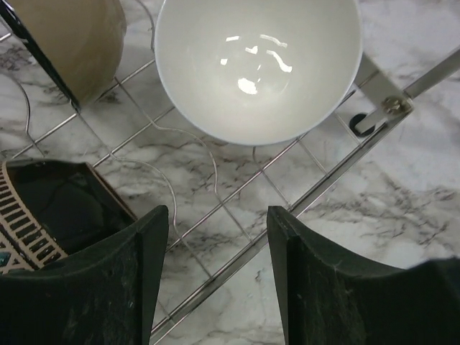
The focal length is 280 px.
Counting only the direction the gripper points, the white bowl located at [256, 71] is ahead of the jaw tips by 8.9 cm.
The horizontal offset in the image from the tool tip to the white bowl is 2.5 cm right.
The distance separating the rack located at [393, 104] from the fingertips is 15.0 cm.
